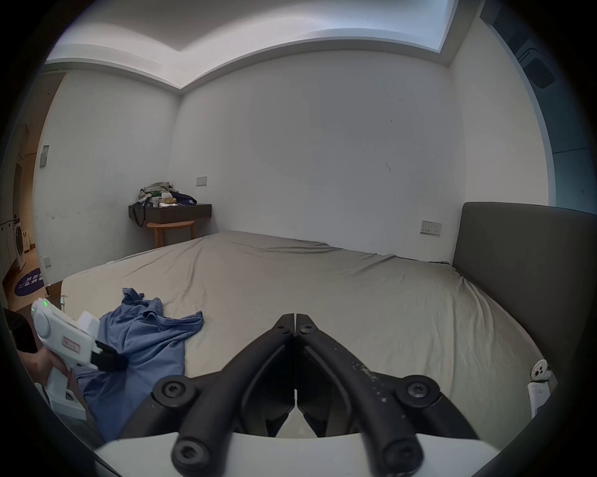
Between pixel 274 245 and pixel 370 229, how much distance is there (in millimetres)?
716

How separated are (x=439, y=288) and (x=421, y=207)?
0.660 m

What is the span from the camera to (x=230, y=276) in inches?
28.52

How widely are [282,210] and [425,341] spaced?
131.3 cm

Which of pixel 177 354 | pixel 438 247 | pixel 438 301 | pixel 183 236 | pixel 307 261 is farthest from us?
pixel 183 236

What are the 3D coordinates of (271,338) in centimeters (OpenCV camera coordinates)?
(-1.3, 4.9, 7.7)

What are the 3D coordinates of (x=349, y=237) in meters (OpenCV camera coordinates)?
(0.388, -0.011, 1.317)

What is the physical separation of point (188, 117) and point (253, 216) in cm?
169.8

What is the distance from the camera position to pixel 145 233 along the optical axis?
166.8cm

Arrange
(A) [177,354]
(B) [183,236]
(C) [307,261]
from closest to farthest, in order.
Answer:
(A) [177,354] < (C) [307,261] < (B) [183,236]

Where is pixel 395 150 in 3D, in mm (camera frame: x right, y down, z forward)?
(719, -659, 1077)

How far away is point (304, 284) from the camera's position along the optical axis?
2.362 ft

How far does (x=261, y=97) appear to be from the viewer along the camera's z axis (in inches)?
51.50

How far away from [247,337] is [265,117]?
166.2 centimetres

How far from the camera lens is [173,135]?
176.2 cm

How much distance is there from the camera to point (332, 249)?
1.253m

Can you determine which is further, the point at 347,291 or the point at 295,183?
the point at 295,183

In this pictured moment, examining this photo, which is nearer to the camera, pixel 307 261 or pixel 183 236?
pixel 307 261

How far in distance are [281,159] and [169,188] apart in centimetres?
156.4

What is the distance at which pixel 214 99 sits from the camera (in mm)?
1466

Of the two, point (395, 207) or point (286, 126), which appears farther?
point (286, 126)

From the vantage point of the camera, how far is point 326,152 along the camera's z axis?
1.246 meters

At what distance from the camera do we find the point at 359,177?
1208mm
